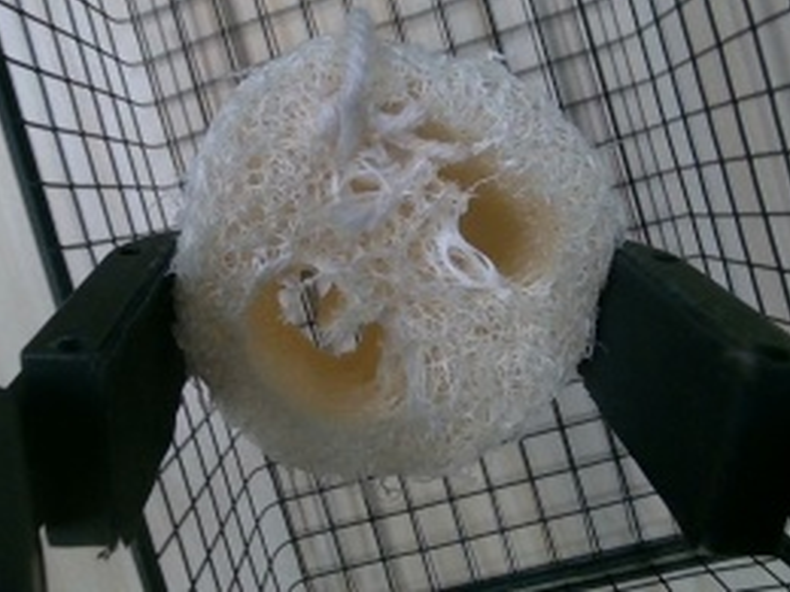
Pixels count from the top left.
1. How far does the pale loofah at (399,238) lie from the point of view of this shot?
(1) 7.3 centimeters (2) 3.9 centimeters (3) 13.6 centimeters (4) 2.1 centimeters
1
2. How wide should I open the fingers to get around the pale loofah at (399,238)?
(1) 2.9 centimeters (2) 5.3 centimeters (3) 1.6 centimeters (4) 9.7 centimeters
2
